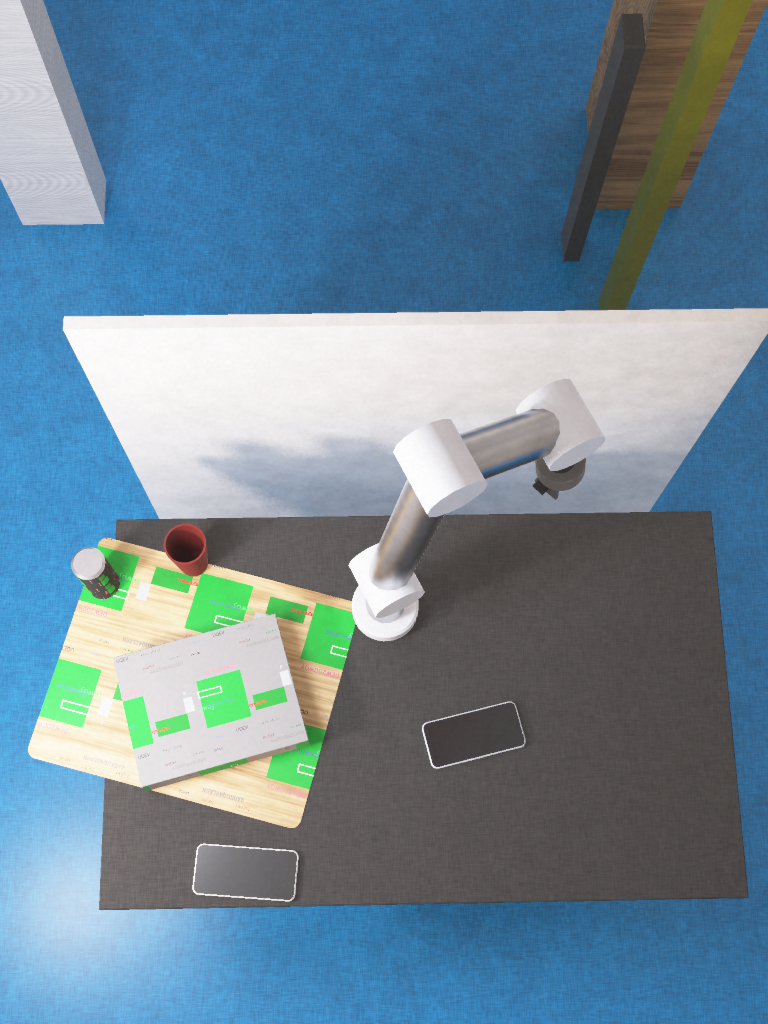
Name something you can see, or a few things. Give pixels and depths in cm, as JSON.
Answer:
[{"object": "box", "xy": [210, 702], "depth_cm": 206.8}, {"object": "can", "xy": [95, 572], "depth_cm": 205.0}]

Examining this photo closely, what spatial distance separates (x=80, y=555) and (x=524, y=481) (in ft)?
2.980

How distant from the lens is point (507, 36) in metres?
3.295

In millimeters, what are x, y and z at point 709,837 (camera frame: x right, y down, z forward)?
(508, 508, 2071)

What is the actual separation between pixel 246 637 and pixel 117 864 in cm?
40.0

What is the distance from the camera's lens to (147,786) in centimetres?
203.8

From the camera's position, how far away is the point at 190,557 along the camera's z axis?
219.3cm

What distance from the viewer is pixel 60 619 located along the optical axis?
9.309 feet

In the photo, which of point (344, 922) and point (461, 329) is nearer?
point (461, 329)

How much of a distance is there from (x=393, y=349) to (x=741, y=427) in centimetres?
128.7

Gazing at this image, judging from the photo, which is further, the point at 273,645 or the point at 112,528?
the point at 112,528

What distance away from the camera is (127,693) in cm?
207.1

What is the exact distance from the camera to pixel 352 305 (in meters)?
3.068

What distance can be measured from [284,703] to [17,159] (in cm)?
146.3

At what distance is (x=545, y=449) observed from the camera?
1.663 metres

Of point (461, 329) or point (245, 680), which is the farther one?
point (245, 680)

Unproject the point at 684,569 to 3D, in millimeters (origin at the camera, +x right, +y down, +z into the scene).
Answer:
(499, 95, 2201)

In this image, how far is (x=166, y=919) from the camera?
8.710ft
